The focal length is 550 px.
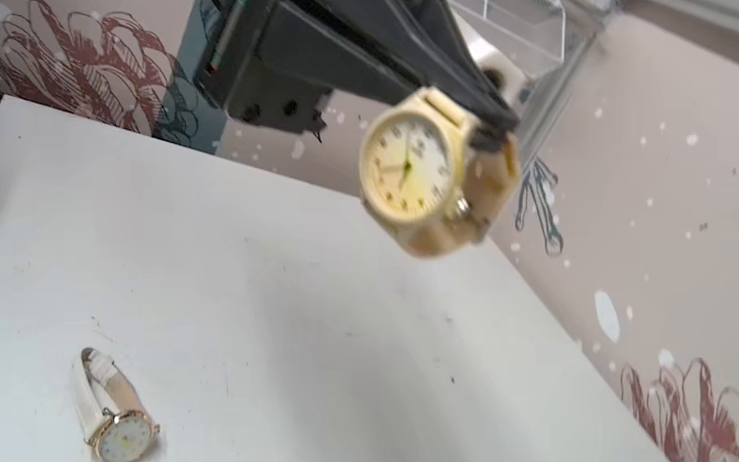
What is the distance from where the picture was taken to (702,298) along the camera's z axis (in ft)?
2.16

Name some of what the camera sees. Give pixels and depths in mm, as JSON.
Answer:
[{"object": "cream watch", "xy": [425, 176], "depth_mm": 156}]

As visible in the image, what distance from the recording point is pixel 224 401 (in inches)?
15.70

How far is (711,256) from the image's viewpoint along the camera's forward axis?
0.66 meters

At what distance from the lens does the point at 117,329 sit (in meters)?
0.40

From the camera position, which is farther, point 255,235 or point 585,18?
point 585,18

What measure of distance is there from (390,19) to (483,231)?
67 mm

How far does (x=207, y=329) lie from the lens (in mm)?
448

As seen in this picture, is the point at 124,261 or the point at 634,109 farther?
the point at 634,109

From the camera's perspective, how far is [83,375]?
1.082 ft

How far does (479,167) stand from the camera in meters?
0.17

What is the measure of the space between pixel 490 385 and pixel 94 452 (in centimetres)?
38.1

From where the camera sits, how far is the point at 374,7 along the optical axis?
0.16 m

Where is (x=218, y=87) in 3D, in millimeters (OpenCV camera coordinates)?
(-54, -48, 191)

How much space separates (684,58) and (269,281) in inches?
23.45

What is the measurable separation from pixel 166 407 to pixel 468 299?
425 mm

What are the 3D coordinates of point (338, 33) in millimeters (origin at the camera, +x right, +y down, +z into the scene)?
(-10, -59, 172)

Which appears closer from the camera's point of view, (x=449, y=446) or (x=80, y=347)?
(x=80, y=347)
